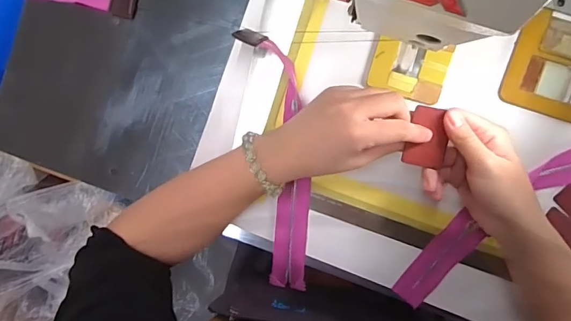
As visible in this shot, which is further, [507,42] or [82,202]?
[82,202]

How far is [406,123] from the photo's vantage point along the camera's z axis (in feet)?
1.09

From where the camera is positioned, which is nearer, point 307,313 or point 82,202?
point 307,313

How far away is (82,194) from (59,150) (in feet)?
0.59

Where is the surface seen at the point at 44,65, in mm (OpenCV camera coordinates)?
(-256, -101, 451)

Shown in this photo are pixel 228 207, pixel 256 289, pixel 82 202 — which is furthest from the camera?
pixel 82 202

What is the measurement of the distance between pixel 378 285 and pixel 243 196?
167 mm

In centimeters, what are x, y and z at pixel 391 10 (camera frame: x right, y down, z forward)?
(7.4, -10.4, 29.5)

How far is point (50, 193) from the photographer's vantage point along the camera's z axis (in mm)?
610

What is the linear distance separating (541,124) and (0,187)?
703mm

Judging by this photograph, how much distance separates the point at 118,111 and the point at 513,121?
1.300ft

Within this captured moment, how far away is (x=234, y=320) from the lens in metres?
0.35

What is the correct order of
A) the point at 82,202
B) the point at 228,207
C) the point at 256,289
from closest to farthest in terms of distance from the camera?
the point at 228,207 < the point at 256,289 < the point at 82,202

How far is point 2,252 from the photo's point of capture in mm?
592

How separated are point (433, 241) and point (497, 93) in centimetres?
15.5

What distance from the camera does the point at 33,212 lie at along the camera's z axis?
65.0 centimetres

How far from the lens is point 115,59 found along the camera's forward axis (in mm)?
446

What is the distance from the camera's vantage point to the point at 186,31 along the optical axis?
440 millimetres

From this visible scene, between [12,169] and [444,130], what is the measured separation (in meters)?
0.61

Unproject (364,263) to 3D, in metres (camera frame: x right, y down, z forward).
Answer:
(0.081, 0.105, 0.432)

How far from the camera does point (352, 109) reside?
1.078 ft

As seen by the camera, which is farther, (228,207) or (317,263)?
(317,263)

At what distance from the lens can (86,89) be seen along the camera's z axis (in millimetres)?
453
